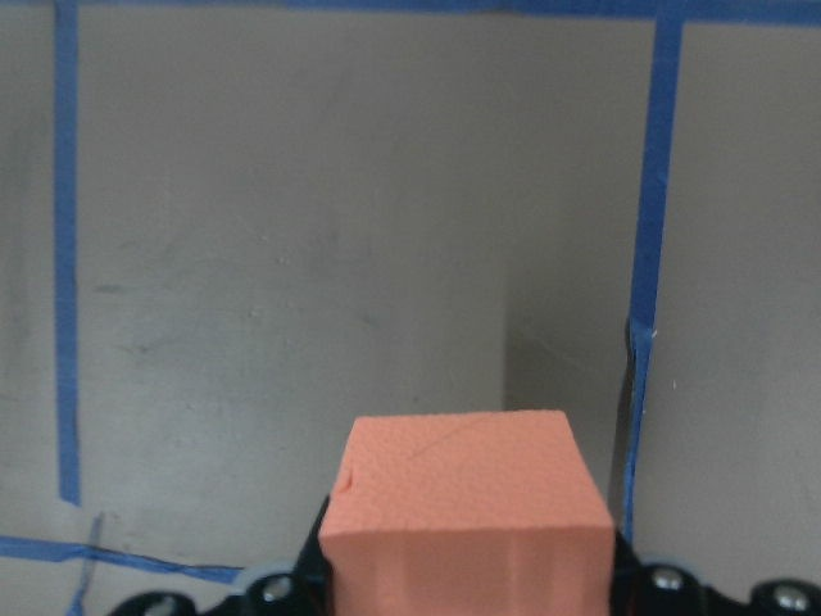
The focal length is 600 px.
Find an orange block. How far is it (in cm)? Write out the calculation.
Location: (471, 513)
Edges: (326, 513), (607, 513)
Span in pixels = 607 - 326 = 281 px
Actual span ≈ 5.6 cm
Depth = focal length × actual span / span in pixels = 600 × 5.6 / 281 = 12.0 cm
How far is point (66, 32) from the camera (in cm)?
23.9
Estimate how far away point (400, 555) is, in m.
0.116
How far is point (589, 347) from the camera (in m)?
0.234
